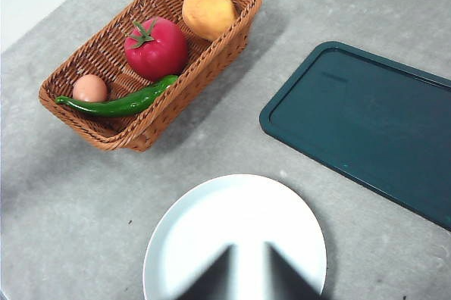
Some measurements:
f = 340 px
Operator: how far the orange fruit at (206, 13) from gripper fingers
Reply in plain English.
Robot: Approximately 16.2 inches.
Operator: Straight-line distance, gripper fingertips to the plate at (236, 232)? Reply in plain English.
Robot: approx 9.6 inches
Operator: What forward advance puts the fingertips level with the green pepper at (122, 104)? Reply in plain English.
Robot: Approximately 13.7 inches.
Operator: Which way is the basket at (220, 62) from the fingertips, left or right, and how far? Reply in plain English.
Robot: 1.5 inches left, approximately.
Operator: In the direction the fingers point, how far is the tomato at (157, 48) ahead of the jaws? Reply in plain English.
Robot: 14.1 inches along the approach axis.
Operator: What is the two-direction offset between the gripper axis and the tomato at (157, 48)? Reply in plain English.
Robot: Translate 4.6 inches left and 2.4 inches up.
